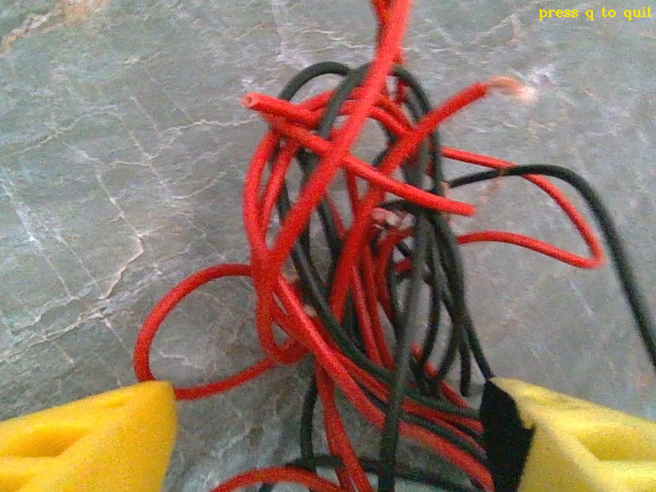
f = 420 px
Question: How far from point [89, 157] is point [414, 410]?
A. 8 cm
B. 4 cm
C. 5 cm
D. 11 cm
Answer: D

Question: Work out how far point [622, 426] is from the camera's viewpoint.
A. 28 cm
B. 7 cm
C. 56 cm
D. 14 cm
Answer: B

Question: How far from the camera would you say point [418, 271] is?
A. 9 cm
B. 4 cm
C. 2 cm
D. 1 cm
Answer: A

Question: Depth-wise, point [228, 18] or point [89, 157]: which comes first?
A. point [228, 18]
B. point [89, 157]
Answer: B

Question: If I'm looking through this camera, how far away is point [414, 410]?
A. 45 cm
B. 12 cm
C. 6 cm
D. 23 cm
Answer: B

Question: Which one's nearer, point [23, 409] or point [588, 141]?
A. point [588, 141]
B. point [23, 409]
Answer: B

